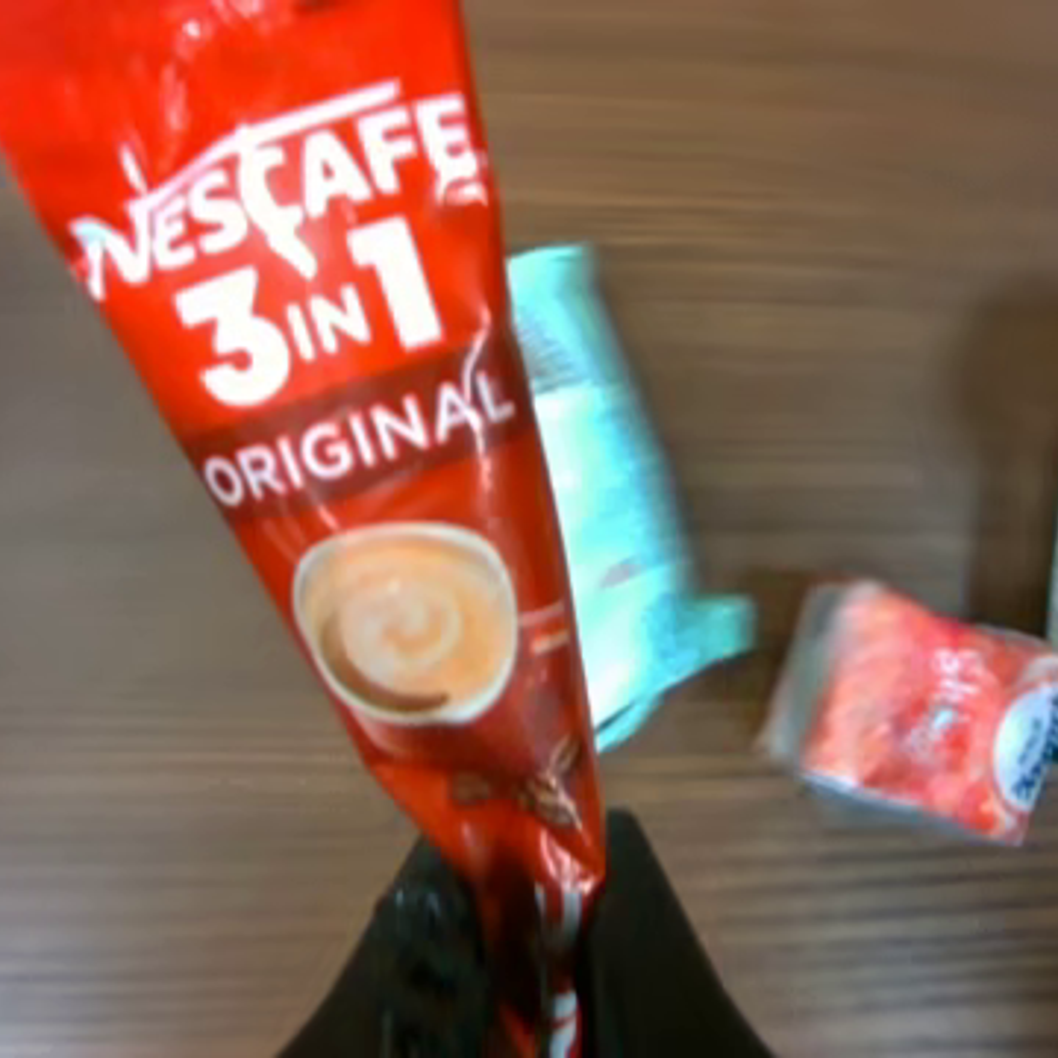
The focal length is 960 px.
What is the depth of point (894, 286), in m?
0.278
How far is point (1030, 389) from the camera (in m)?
0.284
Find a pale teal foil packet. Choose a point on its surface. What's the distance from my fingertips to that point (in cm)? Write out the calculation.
Where the fingertips would meet: at (528, 868), depth: about 9.5 cm
Pale teal foil packet: at (662, 630), depth: about 23.1 cm
Ahead = object depth - fingertip depth = 23.1 - 9.5 = 13.6 cm
Right of the fingertips: about 3.1 cm
Down from the fingertips: about -1.0 cm
Total distance = sqrt(ahead^2 + right^2 + down^2) = sqrt(13.6^2 + 3.1^2 + (-1.0)^2) = 14.0 cm
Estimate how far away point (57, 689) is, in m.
0.249
